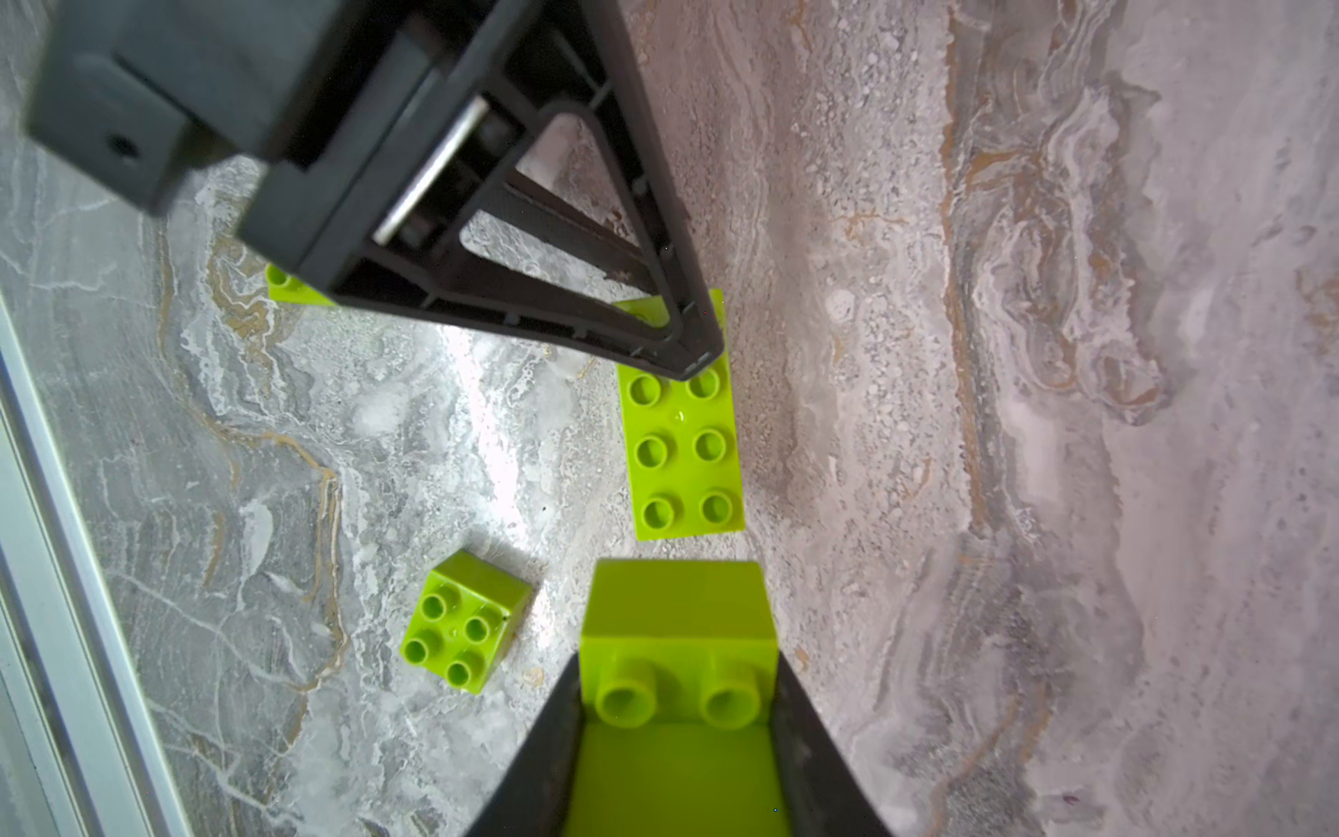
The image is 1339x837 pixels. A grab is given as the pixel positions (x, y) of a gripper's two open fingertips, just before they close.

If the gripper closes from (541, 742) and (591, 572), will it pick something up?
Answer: No

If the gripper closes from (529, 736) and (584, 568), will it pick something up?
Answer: No

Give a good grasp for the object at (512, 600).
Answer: [[409, 578], [540, 647]]

